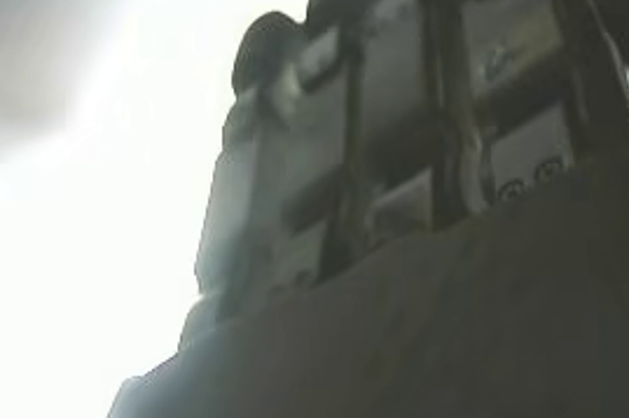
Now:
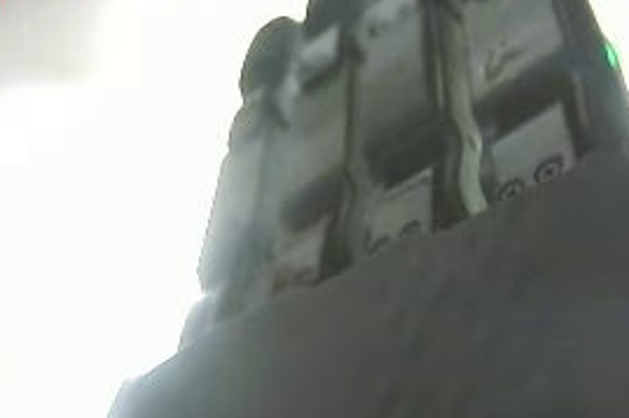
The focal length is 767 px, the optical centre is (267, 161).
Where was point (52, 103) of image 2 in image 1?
[4, 146]
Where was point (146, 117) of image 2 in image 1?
[98, 159]
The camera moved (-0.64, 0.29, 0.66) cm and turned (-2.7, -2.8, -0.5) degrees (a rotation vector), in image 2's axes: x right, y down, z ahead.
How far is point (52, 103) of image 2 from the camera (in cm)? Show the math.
Same point in image 1: (4, 146)
Lens distortion: small
Without the rotation = (4, 146) rotated by (2.7, 2.8, 0.5) degrees = (45, 108)
Parallax in x = 45 − 52 = -7 px, too small to triangulate
Estimated depth ≈ 46.3 cm
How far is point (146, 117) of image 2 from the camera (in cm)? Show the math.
Same point in image 1: (98, 159)
Lens distortion: small
Without the rotation = (98, 159) rotated by (2.7, 2.8, 0.5) degrees = (137, 122)
Parallax in x = 137 − 146 = -9 px, too small to triangulate
Estimated depth ≈ 46.3 cm
